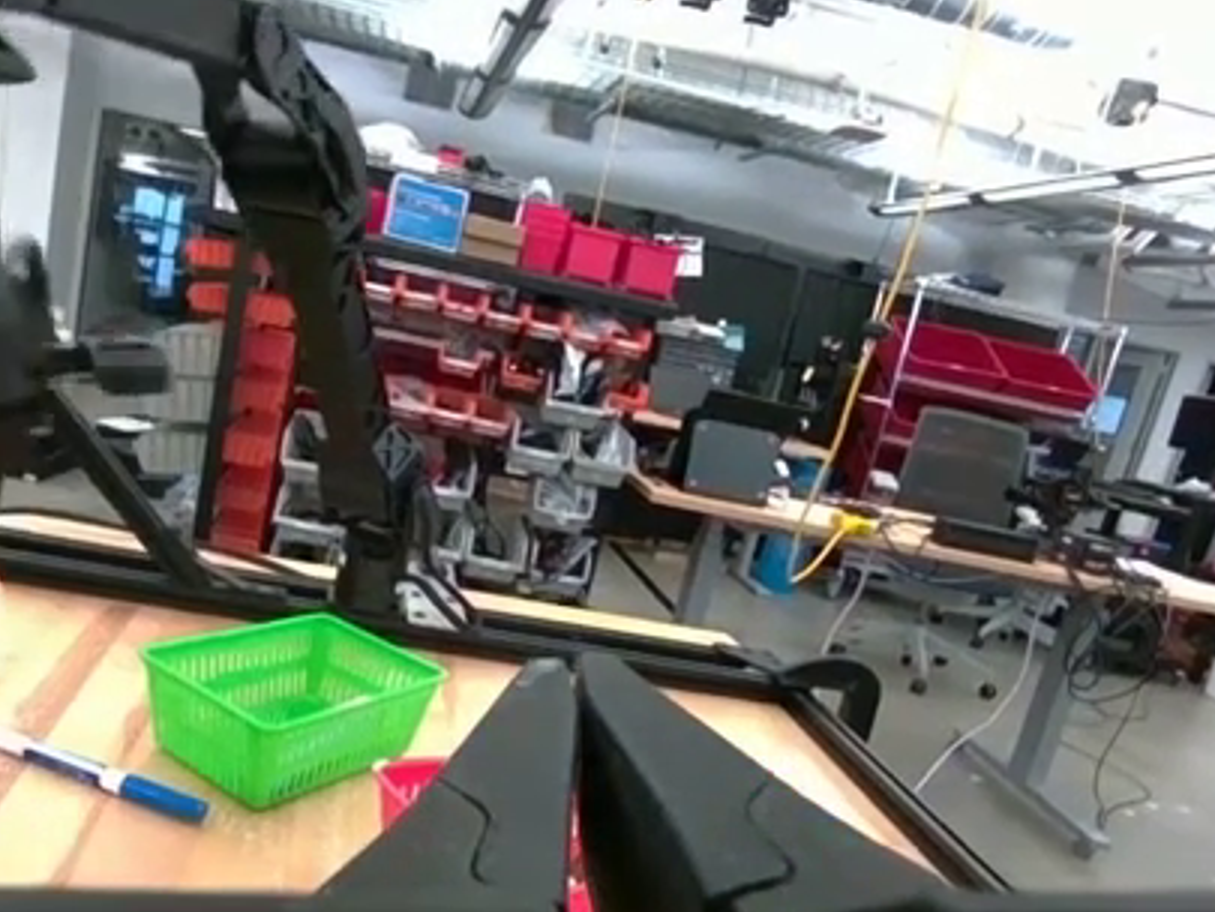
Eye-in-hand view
**Question:** If the camera stays put, does the green basket located at (271, 736) need to go right or left to end up horizontally centred?
**Answer:** right

**Question:** Is the 0.07m opening of the gripper wide enough for the green basket located at (271, 736)? Reply YES or NO.
**Answer:** NO

